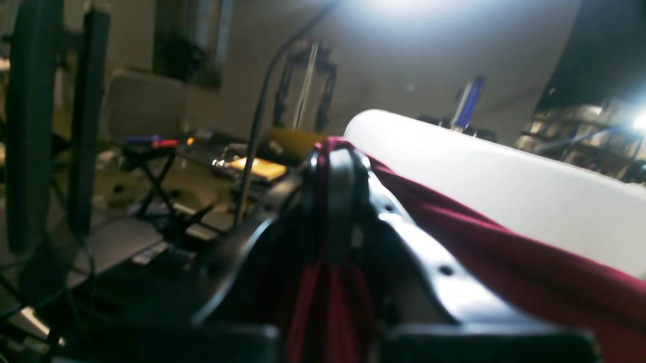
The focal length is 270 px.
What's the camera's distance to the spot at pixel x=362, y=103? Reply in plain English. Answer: I'd say 6.9 feet.
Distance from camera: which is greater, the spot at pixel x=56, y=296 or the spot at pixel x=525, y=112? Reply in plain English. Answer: The spot at pixel x=525, y=112 is farther.
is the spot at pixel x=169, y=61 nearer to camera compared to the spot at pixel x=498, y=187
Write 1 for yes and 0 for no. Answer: 0
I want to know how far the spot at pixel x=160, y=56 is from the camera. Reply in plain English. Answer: Its depth is about 8.0 feet.
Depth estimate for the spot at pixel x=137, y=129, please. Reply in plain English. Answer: 5.8 feet or so.
